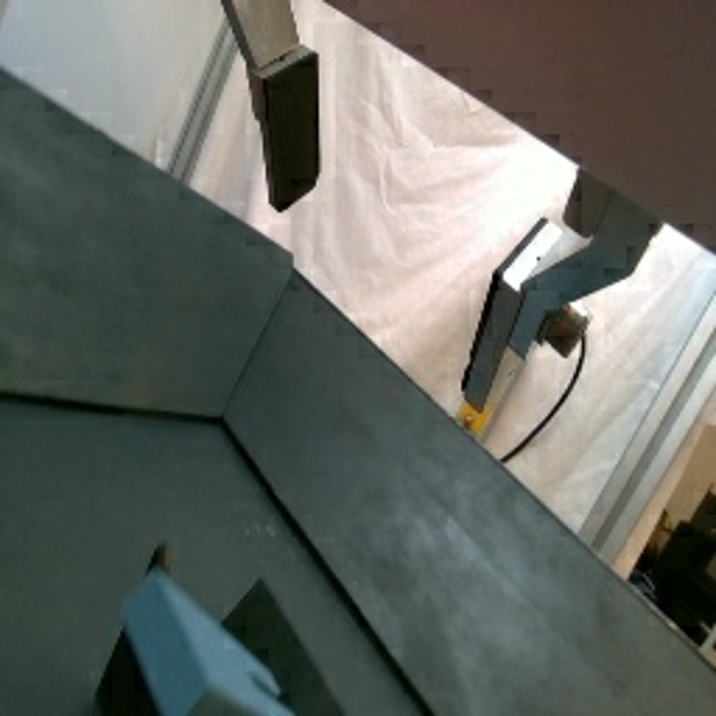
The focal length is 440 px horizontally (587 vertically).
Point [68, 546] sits 28.2 centimeters from the camera.
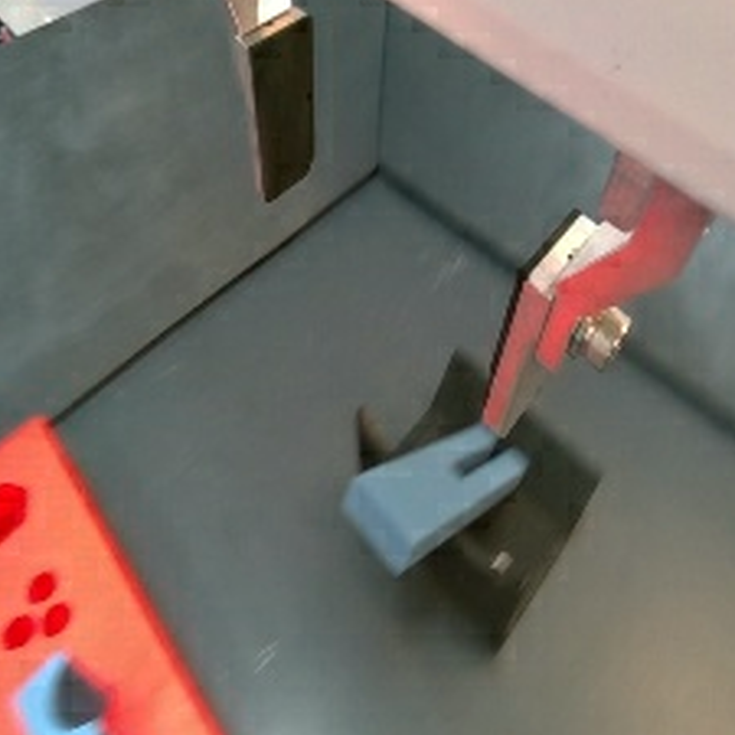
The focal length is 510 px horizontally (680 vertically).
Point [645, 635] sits 31.7 centimeters from the camera.
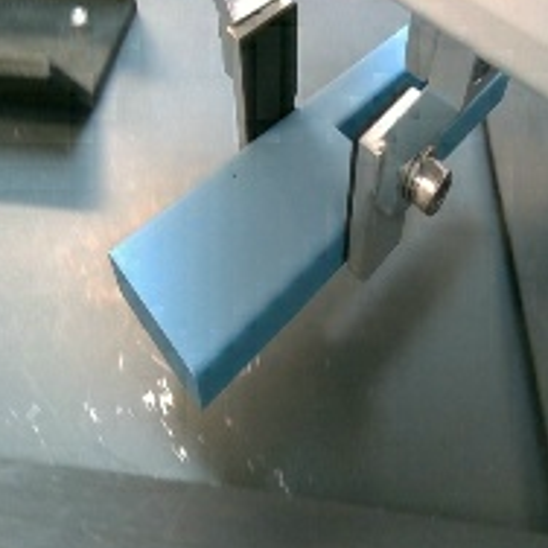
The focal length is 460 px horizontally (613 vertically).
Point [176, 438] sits 15.9 centimeters from the camera.
